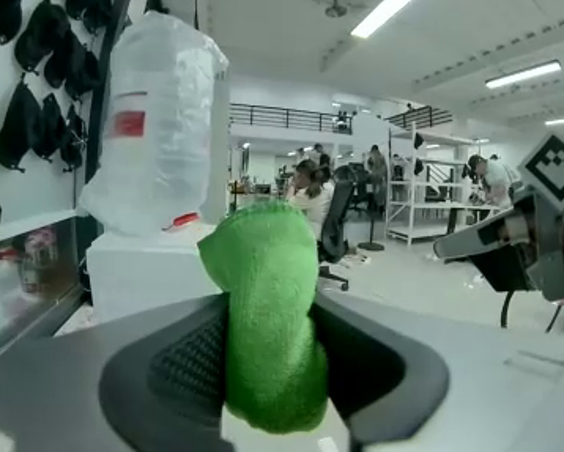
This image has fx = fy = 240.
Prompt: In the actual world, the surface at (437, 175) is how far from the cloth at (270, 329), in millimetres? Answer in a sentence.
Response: Measured in 3D, the distance from the surface at (437, 175) to the cloth at (270, 329) is 4828 millimetres.

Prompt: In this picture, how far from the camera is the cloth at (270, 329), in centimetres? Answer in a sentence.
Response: Along the camera's viewing axis, the cloth at (270, 329) is 9.6 centimetres out.

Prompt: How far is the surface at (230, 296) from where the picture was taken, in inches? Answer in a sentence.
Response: Seen from the camera, the surface at (230, 296) lies at a depth of 4.1 inches.

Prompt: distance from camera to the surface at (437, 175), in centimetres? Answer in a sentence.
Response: Seen from the camera, the surface at (437, 175) lies at a depth of 388.2 centimetres.

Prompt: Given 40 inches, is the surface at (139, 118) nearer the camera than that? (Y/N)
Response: Y.

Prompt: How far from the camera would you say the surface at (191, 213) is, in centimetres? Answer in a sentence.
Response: Relative to the camera, the surface at (191, 213) sits at a depth of 56.7 centimetres.

